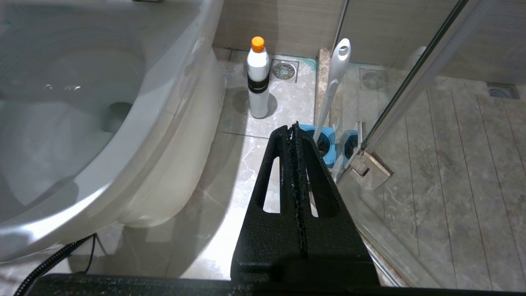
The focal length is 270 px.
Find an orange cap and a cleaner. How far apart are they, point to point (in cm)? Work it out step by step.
Orange cap: at (258, 41), depth: about 62.7 cm
Cleaner: at (258, 61), depth: about 64.7 cm
Gap across the image: about 3.9 cm
Depth gap = 64.7 - 62.7 = 2.0 cm
Straight-line distance = sqrt(gap across the image^2 + depth gap^2) = sqrt(3.9^2 + 2.0^2) = 4.4 cm
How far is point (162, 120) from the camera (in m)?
0.387
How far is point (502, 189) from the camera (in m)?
0.276
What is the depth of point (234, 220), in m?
0.692
